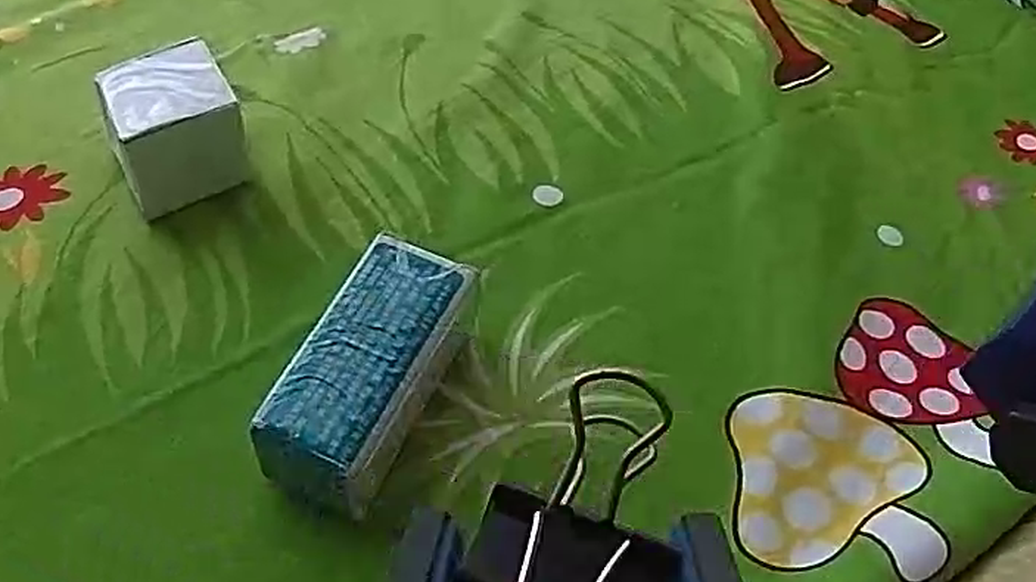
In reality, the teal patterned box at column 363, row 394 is 0.03 m wide.
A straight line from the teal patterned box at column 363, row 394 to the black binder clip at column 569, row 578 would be 0.12 m long.
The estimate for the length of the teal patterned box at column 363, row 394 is 0.07 m.
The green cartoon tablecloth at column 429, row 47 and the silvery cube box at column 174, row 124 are 0.12 m apart.
